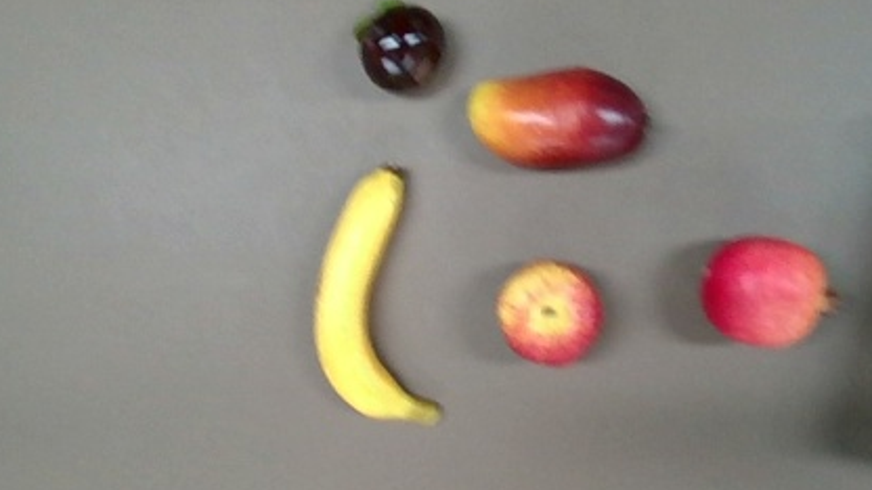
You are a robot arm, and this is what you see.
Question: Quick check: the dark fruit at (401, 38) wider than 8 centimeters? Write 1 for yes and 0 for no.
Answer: 0

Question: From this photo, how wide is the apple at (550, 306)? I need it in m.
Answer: Approximately 0.070 meters.

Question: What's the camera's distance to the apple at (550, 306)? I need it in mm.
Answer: It's 542 millimeters away.

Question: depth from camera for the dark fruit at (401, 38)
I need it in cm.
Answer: Approximately 54.8 centimeters.

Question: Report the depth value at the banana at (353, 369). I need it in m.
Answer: That's 0.591 meters.

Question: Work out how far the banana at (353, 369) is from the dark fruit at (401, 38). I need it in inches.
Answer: Around 9.2 inches.

